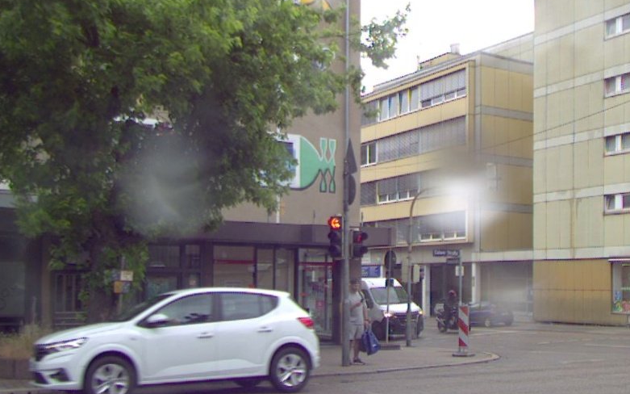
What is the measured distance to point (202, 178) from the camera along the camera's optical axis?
50.9 feet

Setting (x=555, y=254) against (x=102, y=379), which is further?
(x=555, y=254)

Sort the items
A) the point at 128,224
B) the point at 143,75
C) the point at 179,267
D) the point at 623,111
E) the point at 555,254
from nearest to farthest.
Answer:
1. the point at 143,75
2. the point at 128,224
3. the point at 179,267
4. the point at 623,111
5. the point at 555,254

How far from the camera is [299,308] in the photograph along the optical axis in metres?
11.7

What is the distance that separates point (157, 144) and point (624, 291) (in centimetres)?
3836

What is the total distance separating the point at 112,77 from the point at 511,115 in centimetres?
4416

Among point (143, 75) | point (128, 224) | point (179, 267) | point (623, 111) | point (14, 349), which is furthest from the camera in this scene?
point (623, 111)

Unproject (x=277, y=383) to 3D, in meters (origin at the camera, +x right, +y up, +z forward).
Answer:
(-0.56, -2.67, 11.70)

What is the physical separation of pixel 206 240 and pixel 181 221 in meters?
8.51

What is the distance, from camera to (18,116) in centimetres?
1368

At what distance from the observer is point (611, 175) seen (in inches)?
1640

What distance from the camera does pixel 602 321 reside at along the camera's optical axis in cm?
3941

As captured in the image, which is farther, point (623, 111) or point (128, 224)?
point (623, 111)

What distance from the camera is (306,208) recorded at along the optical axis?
82.9 ft

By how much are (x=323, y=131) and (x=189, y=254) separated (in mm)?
5889

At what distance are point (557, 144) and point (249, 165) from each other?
109 feet

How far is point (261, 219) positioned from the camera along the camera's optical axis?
73.9 ft

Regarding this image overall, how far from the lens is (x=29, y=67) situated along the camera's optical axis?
42.2ft

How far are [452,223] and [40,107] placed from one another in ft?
134

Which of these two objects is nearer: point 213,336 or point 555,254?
point 213,336

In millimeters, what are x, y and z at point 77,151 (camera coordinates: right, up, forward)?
(-4109, 746, 13950)

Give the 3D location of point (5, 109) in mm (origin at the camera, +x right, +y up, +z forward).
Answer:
(-5187, 1388, 13574)

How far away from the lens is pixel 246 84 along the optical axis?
14.0m
